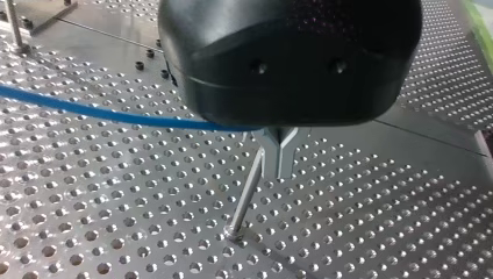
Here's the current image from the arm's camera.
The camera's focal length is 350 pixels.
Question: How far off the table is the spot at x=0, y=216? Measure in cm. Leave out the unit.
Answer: 0.0

